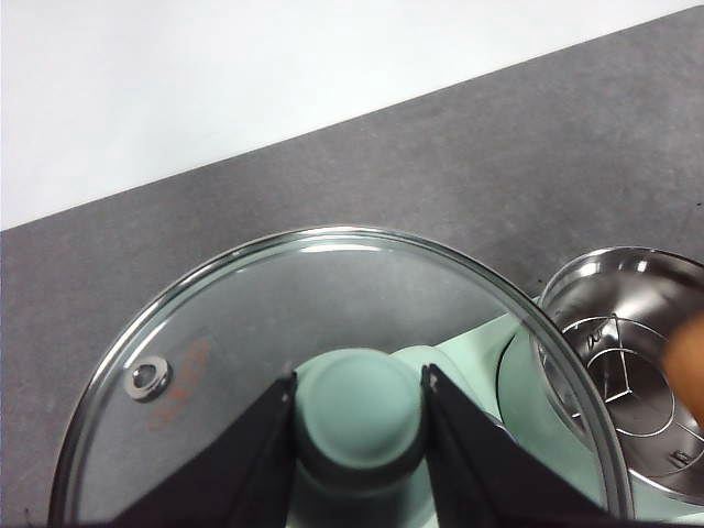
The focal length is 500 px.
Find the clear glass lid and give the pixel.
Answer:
[275,372]

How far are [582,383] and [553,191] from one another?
43.3 cm

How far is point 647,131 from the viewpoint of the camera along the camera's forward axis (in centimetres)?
60.6

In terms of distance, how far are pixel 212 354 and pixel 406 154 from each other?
0.455 meters

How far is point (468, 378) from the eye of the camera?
37.1 centimetres

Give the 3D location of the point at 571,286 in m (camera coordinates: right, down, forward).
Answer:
(0.137, 0.014, 0.326)

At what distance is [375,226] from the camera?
515 mm

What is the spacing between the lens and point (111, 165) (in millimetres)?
503

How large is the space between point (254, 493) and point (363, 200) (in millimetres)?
463

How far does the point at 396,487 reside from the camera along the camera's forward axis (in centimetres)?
10.6

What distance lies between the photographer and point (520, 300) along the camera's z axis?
0.563 feet

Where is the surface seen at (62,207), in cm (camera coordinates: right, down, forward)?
(-30.5, -5.8, 51.3)

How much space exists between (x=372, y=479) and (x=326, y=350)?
0.074 meters

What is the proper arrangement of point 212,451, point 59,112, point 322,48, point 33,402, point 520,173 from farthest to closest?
1. point 520,173
2. point 322,48
3. point 59,112
4. point 33,402
5. point 212,451

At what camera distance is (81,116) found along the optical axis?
44.9 centimetres

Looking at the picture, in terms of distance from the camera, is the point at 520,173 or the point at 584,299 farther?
the point at 520,173

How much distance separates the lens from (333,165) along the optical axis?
0.561 m
